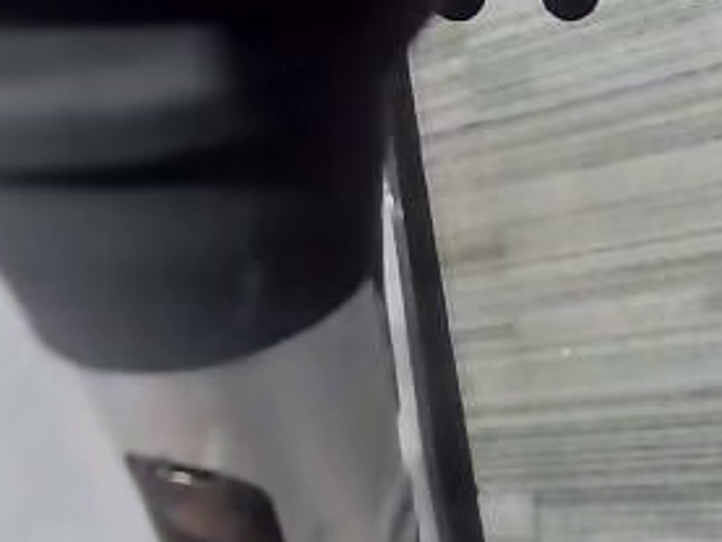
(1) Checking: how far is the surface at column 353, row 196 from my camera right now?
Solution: Approximately 5.8 cm.
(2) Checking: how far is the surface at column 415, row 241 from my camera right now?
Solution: Approximately 75.0 cm.
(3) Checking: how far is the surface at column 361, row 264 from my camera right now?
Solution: Approximately 6.2 cm.
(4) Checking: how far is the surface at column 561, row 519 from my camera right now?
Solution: Approximately 68.0 cm.
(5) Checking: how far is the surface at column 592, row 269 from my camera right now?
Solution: Approximately 66.3 cm.
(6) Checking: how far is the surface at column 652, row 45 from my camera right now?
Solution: Approximately 63.2 cm.
